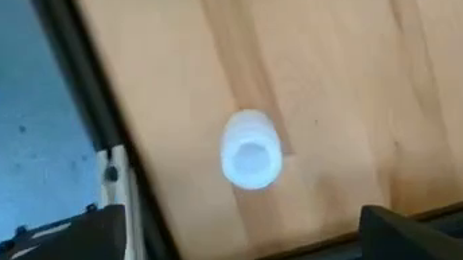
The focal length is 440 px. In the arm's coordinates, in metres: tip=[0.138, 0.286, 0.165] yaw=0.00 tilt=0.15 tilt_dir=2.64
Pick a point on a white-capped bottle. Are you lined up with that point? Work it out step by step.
White-capped bottle: at (251, 152)
Going straight down, the gripper lands at: (261, 98)
Offset right in the picture: about -0.004 m
Offset up in the picture: about -0.017 m
Picture right, in the arm's axes = (cos(yaw), sin(yaw)) = (cos(0.00), sin(0.00)) = (1.000, 0.000)
Picture up, in the arm's axes = (-sin(yaw), cos(yaw)) = (0.000, 1.000)
Move = offset right * picture right + offset up * picture up = -0.004 * (1.000, 0.000) + (-0.017) * (0.000, 1.000) = (-0.004, -0.017) m
New position = tip + move = (0.138, 0.286) + (-0.004, -0.017) = (0.134, 0.269) m
Length of the move = sqrt((-0.004)^2 + (-0.017)^2) = 0.017 m
Lined up (within 0.02 m)? 0.017 < 0.02, so yes
